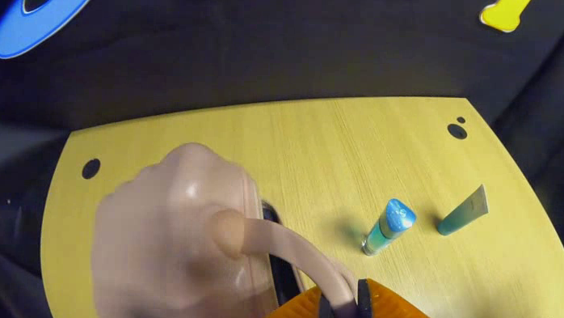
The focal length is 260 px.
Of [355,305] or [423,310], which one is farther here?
[423,310]

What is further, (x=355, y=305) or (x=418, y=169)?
(x=418, y=169)

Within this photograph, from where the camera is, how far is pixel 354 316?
97 millimetres

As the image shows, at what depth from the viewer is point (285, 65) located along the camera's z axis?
0.431 metres

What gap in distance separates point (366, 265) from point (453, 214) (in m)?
0.163

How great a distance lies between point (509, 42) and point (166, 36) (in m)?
0.659

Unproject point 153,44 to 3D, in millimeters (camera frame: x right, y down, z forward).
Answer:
(-214, -197, 333)

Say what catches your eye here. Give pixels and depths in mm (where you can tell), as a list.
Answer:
- glossy peach-pink plastic suitcase [170, 257]
- teal squeeze tube [463, 212]: 298 mm

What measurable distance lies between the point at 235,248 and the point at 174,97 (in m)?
0.437

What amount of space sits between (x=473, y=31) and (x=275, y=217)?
526 millimetres

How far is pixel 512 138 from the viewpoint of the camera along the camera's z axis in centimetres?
62.2

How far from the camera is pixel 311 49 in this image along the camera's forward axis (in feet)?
1.304

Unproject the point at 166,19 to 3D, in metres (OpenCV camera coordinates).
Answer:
(-0.183, -0.221, 0.294)

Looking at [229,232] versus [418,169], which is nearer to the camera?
[229,232]

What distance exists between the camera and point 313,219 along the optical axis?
15.30 inches

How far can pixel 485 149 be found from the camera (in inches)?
18.34

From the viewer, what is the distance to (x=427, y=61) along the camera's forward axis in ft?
1.432

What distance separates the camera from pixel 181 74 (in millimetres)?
413
